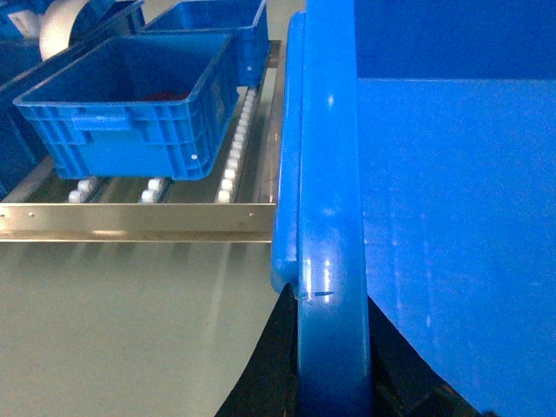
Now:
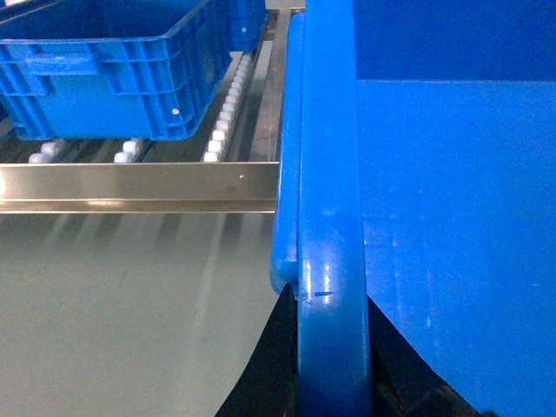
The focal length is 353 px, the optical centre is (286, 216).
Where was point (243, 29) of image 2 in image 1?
[249, 68]
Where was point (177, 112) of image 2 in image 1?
[195, 157]
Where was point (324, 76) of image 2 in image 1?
moved
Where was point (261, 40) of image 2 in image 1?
[264, 72]
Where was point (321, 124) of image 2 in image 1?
moved
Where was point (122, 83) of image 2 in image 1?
[150, 136]
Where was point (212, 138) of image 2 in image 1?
[224, 176]
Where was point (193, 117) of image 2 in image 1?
[208, 159]
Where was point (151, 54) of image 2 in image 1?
[176, 114]
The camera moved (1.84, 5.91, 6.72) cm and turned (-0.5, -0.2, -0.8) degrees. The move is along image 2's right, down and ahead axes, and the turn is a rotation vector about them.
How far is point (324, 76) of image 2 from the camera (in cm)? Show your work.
In image 1: it moved, so can't triangulate
Depth ≈ 9.8 cm
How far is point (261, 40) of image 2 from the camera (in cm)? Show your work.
In image 1: (264, 72)
Lens distortion: small
Without the rotation = (264, 72) rotated by (0.5, 0.2, 0.8) degrees = (267, 68)
Disparity in y = 68 - 40 = 28 px
Pixels from centre = 68 - 216 = -148 px
Depth = (focal length × move down - pixels from centre × move ahead) / disparity = (353 × 5.91 - (-148) × 6.72) / 28 = (2086.23 - (-994.56)) / 28 = 3080.79 / 28 = 110.0 cm
